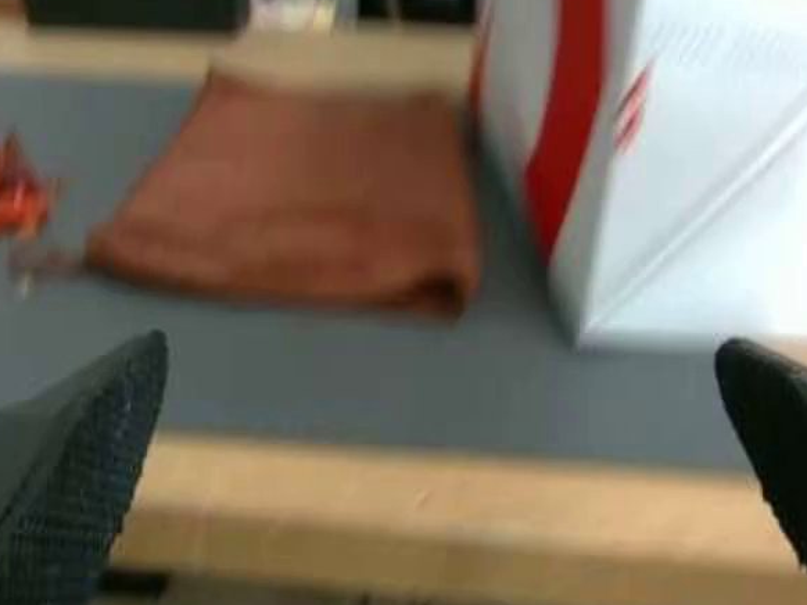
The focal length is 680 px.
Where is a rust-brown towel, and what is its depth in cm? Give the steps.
Pixel: (290, 194)
Endpoints: (142, 177), (474, 209)
Size in pixels = sqrt((474 - 142)**2 + (209 - 177)**2) = 334 px
Physical size ~ 20.4 cm
Depth = focal length * physical size / size in pixels = 680 * 20.4 / 334 = 41.5 cm
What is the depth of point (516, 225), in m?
0.396
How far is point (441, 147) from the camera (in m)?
0.462
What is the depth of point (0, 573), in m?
0.073
